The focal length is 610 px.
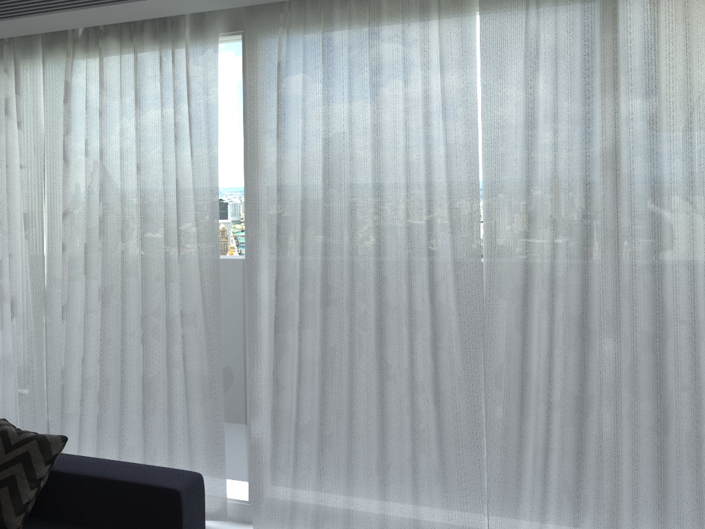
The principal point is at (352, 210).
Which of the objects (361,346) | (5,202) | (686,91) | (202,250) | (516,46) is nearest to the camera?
(686,91)

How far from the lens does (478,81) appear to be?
2818 mm

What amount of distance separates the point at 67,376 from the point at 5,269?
73 cm

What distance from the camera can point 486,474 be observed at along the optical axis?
8.51 ft

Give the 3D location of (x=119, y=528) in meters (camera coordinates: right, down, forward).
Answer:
(-0.94, 1.29, 2.46)

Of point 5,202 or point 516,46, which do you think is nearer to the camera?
point 516,46

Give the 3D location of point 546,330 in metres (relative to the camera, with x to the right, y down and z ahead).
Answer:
(0.80, 0.50, 2.52)

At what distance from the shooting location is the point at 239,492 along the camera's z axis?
3136mm

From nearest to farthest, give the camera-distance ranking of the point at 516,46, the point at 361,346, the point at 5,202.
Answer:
the point at 516,46 < the point at 361,346 < the point at 5,202

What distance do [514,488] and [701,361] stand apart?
904 mm

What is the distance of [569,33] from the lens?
252 centimetres

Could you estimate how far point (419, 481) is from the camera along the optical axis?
8.77 feet

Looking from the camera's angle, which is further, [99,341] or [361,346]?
[99,341]

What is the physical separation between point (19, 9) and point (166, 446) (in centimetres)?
228

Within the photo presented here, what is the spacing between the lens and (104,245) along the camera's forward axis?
10.6 feet

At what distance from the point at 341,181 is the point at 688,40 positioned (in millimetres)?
1517

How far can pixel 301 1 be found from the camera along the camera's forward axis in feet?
9.47

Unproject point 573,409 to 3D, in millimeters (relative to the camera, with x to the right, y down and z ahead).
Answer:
(901, 813, 2483)

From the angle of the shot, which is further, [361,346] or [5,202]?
[5,202]

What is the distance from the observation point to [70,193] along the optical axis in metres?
3.28

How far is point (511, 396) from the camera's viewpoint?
2.57 meters

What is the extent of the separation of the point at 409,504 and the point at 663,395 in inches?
46.2

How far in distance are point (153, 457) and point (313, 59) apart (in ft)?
7.19
